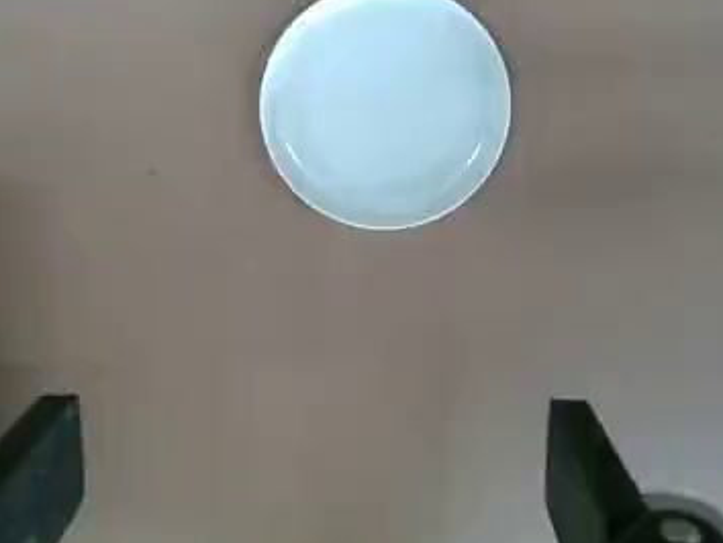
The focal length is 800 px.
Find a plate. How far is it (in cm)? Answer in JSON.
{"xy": [387, 90], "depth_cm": 59.0}
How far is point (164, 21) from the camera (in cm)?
58.5
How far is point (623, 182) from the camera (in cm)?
62.0
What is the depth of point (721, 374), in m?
0.66
